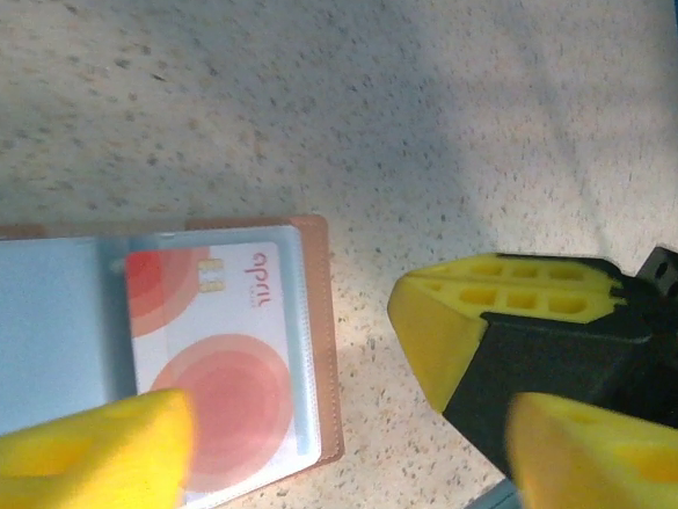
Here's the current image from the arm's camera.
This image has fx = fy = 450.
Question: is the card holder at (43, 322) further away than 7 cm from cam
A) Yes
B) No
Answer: A

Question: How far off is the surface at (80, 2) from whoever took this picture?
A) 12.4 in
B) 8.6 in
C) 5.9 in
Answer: C

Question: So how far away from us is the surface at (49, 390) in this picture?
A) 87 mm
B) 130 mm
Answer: B

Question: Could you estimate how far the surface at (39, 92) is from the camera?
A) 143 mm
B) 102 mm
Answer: A

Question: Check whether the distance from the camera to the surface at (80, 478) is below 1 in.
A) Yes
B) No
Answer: B

